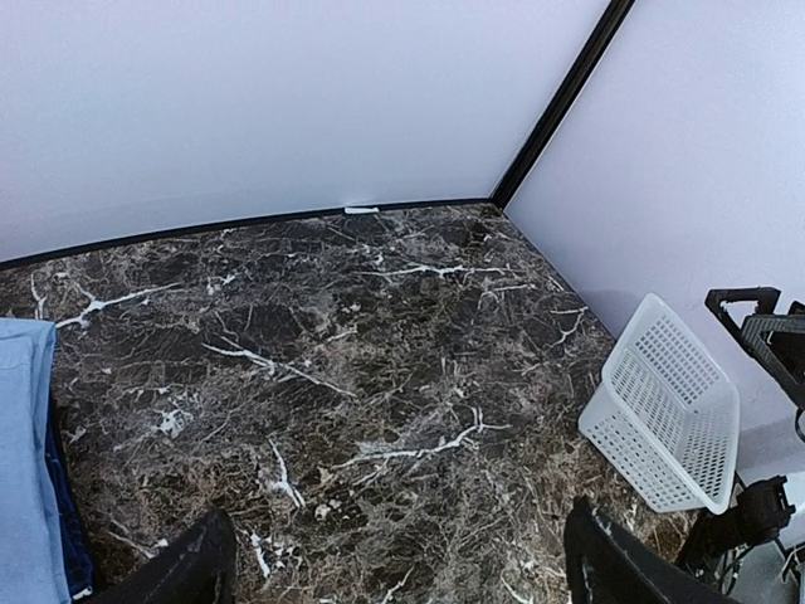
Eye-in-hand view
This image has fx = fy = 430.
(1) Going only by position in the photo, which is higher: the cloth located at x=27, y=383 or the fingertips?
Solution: The cloth located at x=27, y=383.
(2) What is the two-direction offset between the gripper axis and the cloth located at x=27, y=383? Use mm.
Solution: 235 millimetres left, 42 millimetres down.
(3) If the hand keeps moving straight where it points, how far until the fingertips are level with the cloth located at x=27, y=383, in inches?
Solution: ~4.0 inches.
